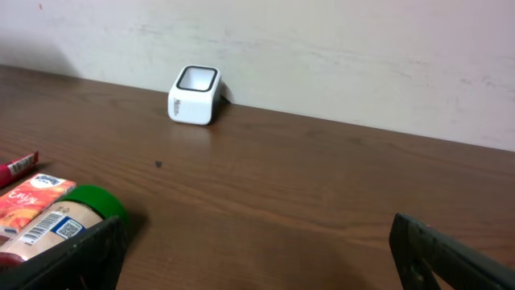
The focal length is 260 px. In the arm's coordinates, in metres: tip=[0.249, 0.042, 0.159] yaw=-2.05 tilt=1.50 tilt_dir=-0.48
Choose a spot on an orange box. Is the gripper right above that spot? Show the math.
Orange box: at (35, 194)
Where the gripper would land: below the picture
Error right in the picture ≈ -0.238 m
Error up in the picture ≈ 0.157 m
Picture right, in the arm's axes = (cos(yaw), sin(yaw)) = (cos(-2.05), sin(-2.05)) = (-0.461, -0.887)
Picture up, in the arm's axes = (-sin(yaw), cos(yaw)) = (0.887, -0.461)
Move = error right · picture right + error up · picture up = -0.238 · (-0.461, -0.887) + 0.157 · (0.887, -0.461) = (0.249, 0.139) m
Goal = tip + move = (0.249, 0.042) + (0.249, 0.139) = (0.498, 0.181) m
Length of the move = √(0.249² + 0.139²) = 0.285 m
Lined up (within 0.02 m)? 0.285 ≥ 0.02, so no
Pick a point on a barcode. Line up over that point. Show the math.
Barcode: at (52, 218)
Where the gripper would land: below the picture
Error right in the picture ≈ -0.163 m
Error up in the picture ≈ 0.091 m
Picture right, in the arm's axes = (cos(yaw), sin(yaw)) = (cos(-2.05), sin(-2.05)) = (-0.461, -0.887)
Picture up, in the arm's axes = (-sin(yaw), cos(yaw)) = (0.887, -0.461)
Move = error right · picture right + error up · picture up = -0.163 · (-0.461, -0.887) + 0.091 · (0.887, -0.461) = (0.156, 0.103) m
Goal = tip + move = (0.249, 0.042) + (0.156, 0.103) = (0.405, 0.145) m
Length of the move = √(0.156² + 0.103²) = 0.187 m
Already lined up (within 0.02 m)? 0.187 ≥ 0.02, so no
